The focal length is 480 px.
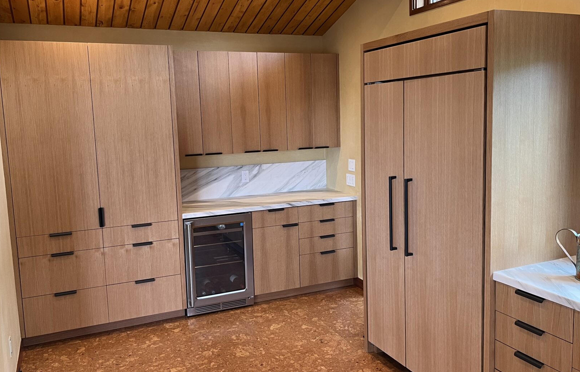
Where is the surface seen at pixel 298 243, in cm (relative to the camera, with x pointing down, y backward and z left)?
(51, -429, -7)

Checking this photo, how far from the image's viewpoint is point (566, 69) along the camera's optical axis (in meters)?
2.31

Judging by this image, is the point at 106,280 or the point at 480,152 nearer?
the point at 480,152

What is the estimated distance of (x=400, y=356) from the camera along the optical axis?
2.96 metres

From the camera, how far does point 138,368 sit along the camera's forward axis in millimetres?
3224

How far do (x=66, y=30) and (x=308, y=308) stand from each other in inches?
122

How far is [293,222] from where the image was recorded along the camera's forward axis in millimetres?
4241

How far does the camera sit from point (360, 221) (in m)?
4.41

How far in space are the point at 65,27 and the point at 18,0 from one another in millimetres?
503

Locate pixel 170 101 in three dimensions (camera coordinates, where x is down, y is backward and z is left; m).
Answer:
(-0.66, -3.74, 0.93)

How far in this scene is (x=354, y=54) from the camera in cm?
432

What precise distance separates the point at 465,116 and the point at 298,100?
92.9 inches

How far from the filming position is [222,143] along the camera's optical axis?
427 cm

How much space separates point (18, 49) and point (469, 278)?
327cm

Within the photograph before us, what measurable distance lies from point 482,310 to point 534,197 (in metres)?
0.60

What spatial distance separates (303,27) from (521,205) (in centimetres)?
302

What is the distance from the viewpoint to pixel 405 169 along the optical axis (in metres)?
2.74

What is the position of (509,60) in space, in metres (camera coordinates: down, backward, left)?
(-0.56, -2.15, -0.99)

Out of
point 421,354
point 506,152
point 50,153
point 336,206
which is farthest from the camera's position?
point 336,206

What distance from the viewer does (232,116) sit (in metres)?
4.28

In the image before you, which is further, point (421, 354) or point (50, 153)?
point (50, 153)

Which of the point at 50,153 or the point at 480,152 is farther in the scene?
the point at 50,153

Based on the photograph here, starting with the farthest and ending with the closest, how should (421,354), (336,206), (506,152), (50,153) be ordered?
(336,206), (50,153), (421,354), (506,152)
